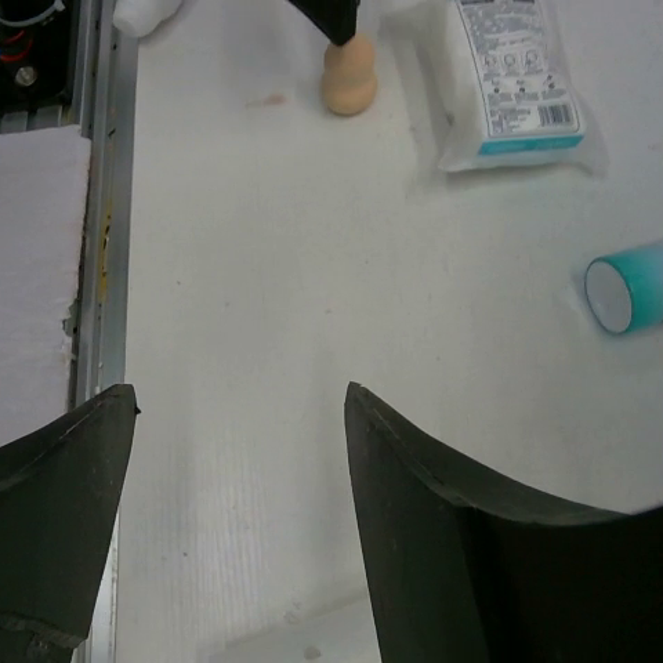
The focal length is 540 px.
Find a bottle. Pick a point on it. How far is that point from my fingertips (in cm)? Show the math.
Where the fingertips would meet: pixel (238, 399), depth ≈ 14.9 cm
Bottle: pixel (645, 286), depth ≈ 27.2 cm
Forward = object depth - fingertip depth = 27.2 - 14.9 = 12.3 cm
Right of the fingertips ≈ 20.2 cm
Down from the fingertips ≈ -4.4 cm
Distance = √(forward² + right² + down²) = √(12.3² + 20.2² + (-4.4)²) = 24.1 cm
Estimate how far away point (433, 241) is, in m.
0.344
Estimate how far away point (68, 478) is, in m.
0.101
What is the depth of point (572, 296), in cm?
31.9
